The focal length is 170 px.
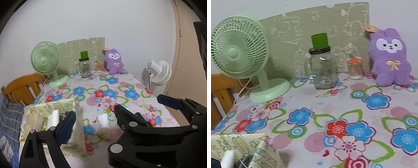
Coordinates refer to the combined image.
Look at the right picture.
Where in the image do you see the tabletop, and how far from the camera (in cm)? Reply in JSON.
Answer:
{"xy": [409, 110], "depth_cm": 39.8}

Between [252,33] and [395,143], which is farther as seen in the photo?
[252,33]

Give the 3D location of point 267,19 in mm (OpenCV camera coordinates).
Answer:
(-195, -273, 658)

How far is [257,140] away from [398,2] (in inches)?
24.97

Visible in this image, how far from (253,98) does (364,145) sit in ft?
1.52

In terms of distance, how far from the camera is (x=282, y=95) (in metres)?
0.62

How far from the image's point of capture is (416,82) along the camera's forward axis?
52.3 cm

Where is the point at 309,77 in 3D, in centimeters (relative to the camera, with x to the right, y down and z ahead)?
(-2.0, -2.8, 71.8)

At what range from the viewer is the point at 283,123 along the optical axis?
1.481ft

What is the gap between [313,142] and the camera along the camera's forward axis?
36.3cm

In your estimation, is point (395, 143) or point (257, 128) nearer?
point (395, 143)

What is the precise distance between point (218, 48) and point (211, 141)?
1.027ft

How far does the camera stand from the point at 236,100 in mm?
844

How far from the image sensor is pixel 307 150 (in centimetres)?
34.4

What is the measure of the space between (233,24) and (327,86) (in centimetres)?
36.9

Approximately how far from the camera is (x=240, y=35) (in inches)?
18.40

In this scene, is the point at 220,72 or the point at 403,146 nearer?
the point at 403,146

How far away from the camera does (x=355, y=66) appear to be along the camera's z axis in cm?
59.3
